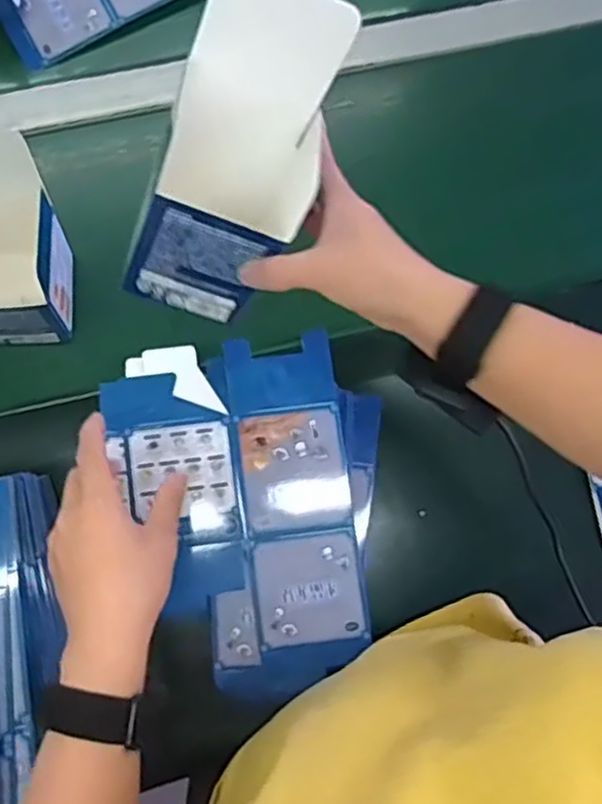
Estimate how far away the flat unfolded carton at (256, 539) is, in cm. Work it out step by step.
Edges: (244, 340), (244, 702)
Real span ≈ 26.3 cm
Apparent span = 702 − 340 = 362 px
Focal length ≈ 710 px
Depth = focal length × real span / apparent span = 710 × 26.3 / 362 = 51.6 cm
